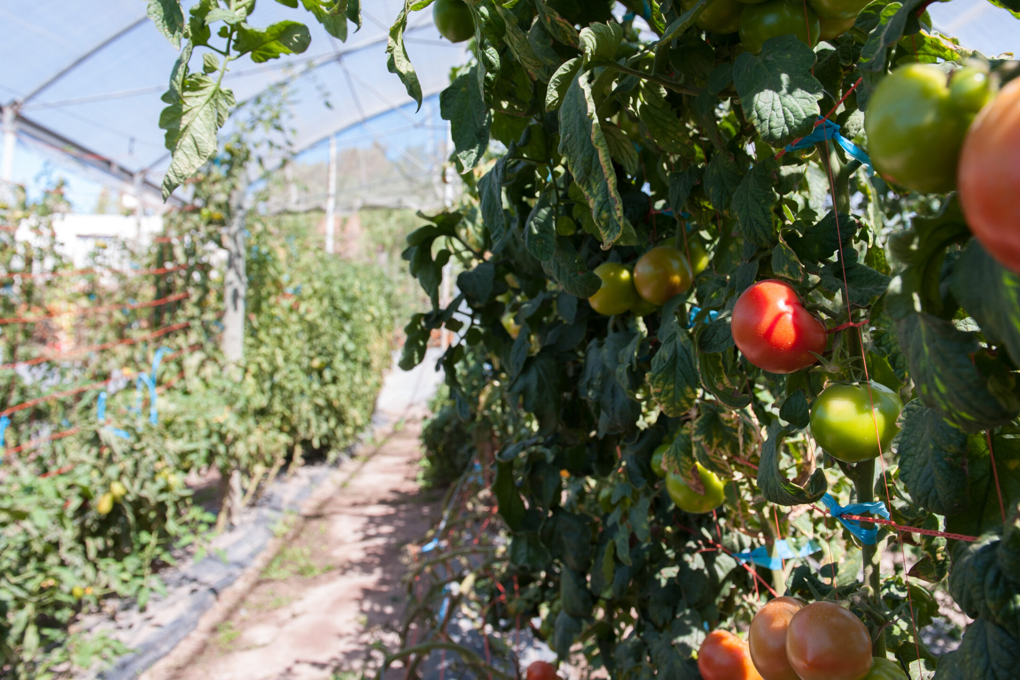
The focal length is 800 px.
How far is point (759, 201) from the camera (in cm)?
66.4
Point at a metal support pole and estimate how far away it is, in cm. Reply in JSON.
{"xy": [236, 276], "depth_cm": 396.9}
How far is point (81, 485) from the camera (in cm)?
263.6
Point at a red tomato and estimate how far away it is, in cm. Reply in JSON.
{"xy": [776, 328], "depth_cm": 61.6}
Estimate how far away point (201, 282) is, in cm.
384.2
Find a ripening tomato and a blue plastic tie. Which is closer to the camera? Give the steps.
Ripening tomato: pixel (919, 127), depth ≈ 38.5 cm
Blue plastic tie: pixel (833, 136), depth ≈ 66.8 cm
Compare the depths: 38.5 < 66.8
Answer: ripening tomato
